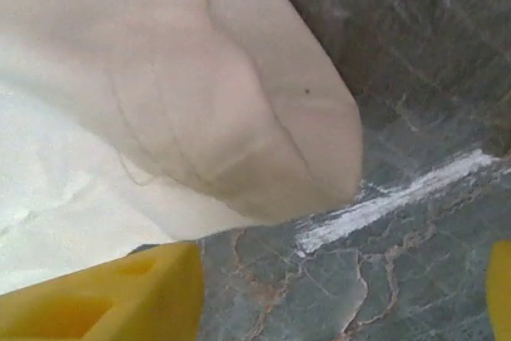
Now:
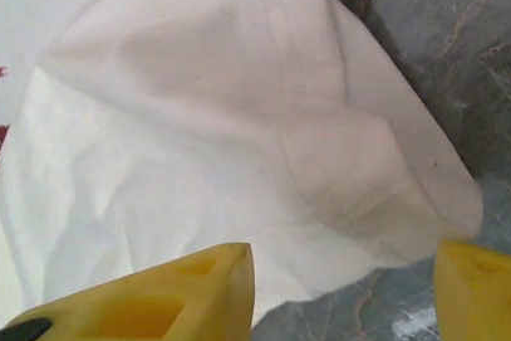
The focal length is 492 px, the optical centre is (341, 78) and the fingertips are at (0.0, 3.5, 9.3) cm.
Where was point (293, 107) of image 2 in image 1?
[133, 27]
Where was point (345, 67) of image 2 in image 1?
out of view
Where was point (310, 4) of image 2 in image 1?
out of view
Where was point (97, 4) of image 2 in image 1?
out of view
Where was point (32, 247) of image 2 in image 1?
out of view
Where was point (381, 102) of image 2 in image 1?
[247, 10]
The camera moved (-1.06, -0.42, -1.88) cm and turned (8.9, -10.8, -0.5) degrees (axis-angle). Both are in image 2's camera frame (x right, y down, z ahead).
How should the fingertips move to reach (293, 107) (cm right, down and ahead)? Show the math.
In image 1: (133, 27)
Lens distortion: small
With the camera's turn undone = (133, 27) rotated by (-8.9, 10.8, 0.5) degrees = (236, 103)
Disparity in x = 236 - 293 = -57 px
Pixels from centre = 236 - 341 = -105 px
Depth = (focal length * move right - pixels from centre * move ahead) / disparity = (492 * (-1.06) - (-105) * (-1.88)) / (-57) = (-521.52 - 197.4) / (-57) = -718.92 / (-57) = 12.6 cm
Right of the camera = (x - centre x) * depth / focal length = (293 - 341) * 12.6 / 492 = -1.2 cm
Down from the camera = (y - centre y) * depth / focal length = (107 - 78) * 12.6 / 492 = 0.7 cm
Offset = (right, down, depth) - fingertips = (-1.2, 0.7, 12.6) - (0.0, 3.5, 9.3) = (-1.2, -2.8, 3.3) cm
Between the fingers? no
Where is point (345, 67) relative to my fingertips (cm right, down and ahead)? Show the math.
In image 1: out of view, so can't triangulate
Depth: about 13.2 cm
Right of the camera = (x - centre x) * depth / focal length = (345 - 341) * 13.2 / 492 = 0.1 cm
Down from the camera = (y - centre y) * depth / focal length = (67 - 78) * 13.2 / 492 = -0.3 cm
Offset = (right, down, depth) - fingertips = (0.1, -0.3, 13.2) - (0.0, 3.5, 9.3) = (0.1, -3.8, 3.9) cm
Between the fingers? no
